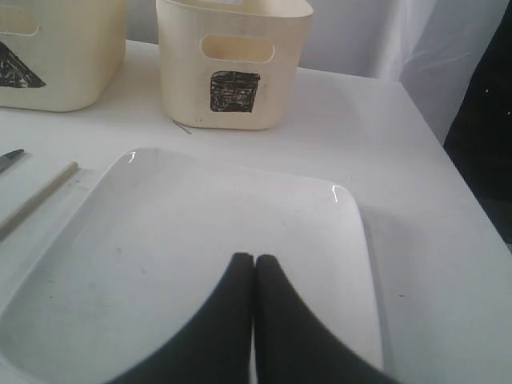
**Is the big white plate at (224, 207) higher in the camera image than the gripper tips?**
yes

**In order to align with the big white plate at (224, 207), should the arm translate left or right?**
left

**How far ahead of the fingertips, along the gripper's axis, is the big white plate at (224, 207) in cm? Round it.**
24

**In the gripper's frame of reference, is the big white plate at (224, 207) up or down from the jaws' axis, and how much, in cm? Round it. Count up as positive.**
-9

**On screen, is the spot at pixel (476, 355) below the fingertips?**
yes

